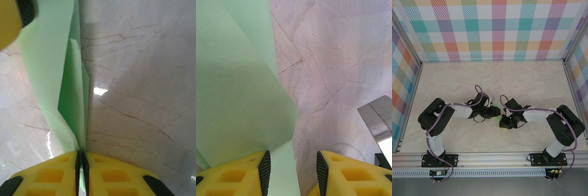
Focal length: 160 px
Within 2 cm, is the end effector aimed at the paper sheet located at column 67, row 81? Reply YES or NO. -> NO
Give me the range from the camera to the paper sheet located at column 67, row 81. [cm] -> Roughly 7.3 cm from the viewpoint.
